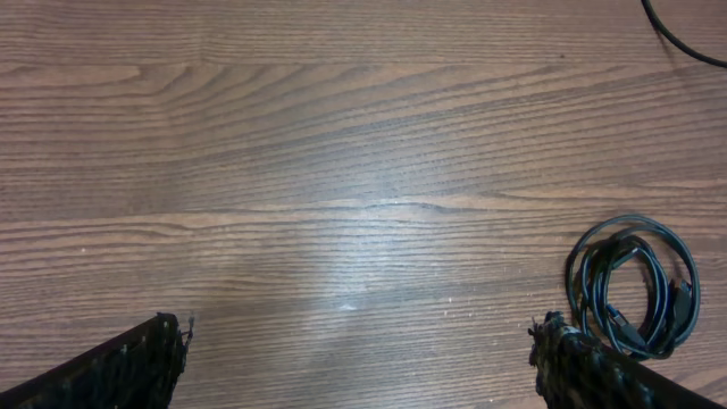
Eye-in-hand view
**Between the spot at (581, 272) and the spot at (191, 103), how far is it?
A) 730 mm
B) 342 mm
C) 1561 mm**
B

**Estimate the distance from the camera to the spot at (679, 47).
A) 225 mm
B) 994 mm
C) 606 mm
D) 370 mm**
D

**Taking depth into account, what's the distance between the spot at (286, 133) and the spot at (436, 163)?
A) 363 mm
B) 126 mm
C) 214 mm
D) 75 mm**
B

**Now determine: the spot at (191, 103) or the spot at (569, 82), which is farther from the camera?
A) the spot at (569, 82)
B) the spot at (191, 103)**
A

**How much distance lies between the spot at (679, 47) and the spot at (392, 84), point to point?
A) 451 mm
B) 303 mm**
B

